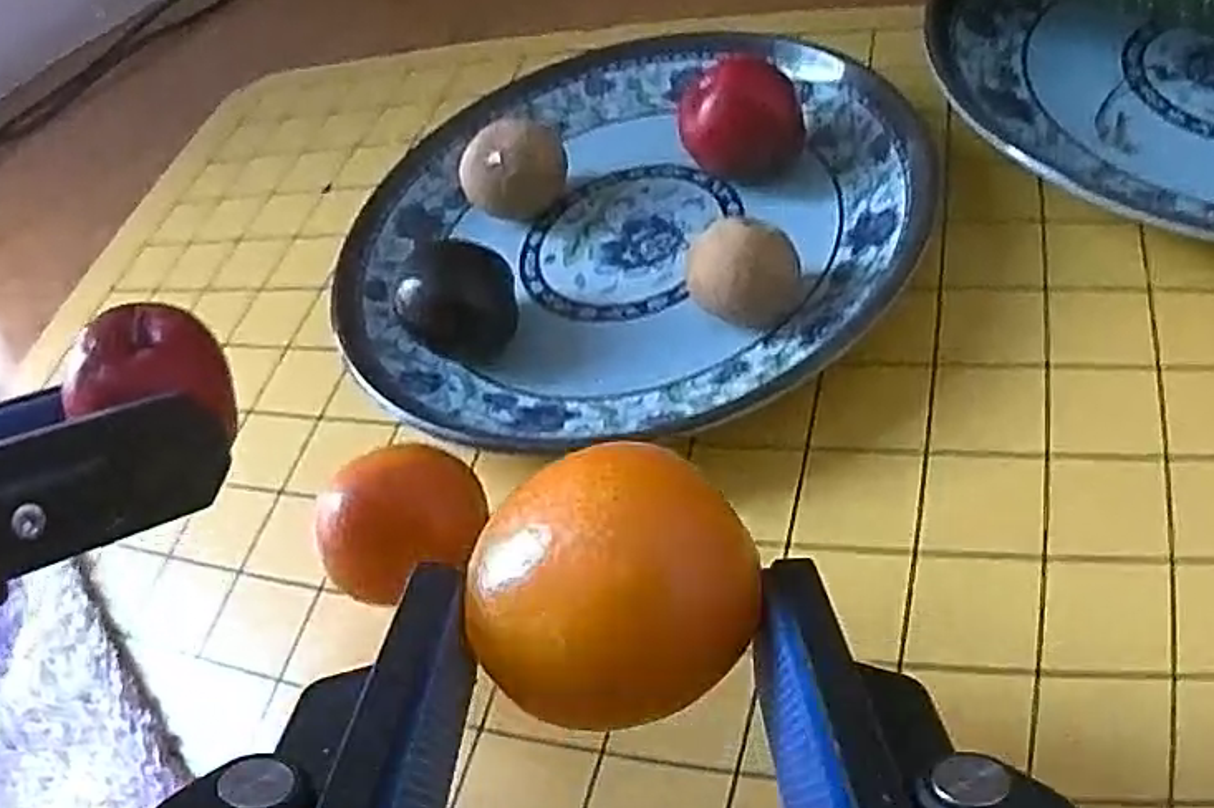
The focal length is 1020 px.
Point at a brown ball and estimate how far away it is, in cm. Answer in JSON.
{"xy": [742, 272], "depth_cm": 20.1}
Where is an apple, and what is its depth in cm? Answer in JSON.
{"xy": [143, 346], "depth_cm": 15.2}
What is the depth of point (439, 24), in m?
0.388
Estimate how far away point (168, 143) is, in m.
0.386
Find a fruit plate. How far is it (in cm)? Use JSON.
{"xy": [613, 355], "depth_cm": 22.2}
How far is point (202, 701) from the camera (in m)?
0.188
